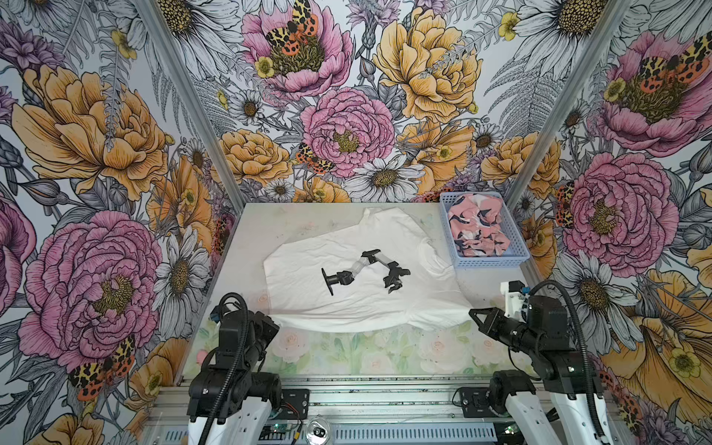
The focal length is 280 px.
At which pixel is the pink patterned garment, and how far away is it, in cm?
(475, 219), 111.2 cm
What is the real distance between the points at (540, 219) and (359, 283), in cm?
73.1
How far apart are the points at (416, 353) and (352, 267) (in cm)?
35.9
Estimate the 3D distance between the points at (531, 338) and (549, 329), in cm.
5.7
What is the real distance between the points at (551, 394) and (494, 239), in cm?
66.6
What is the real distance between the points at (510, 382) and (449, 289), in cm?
31.7
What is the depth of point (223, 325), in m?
0.513
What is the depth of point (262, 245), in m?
1.097
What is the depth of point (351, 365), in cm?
82.2
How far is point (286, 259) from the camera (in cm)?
104.7
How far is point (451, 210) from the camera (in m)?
1.109
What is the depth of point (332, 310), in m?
0.899
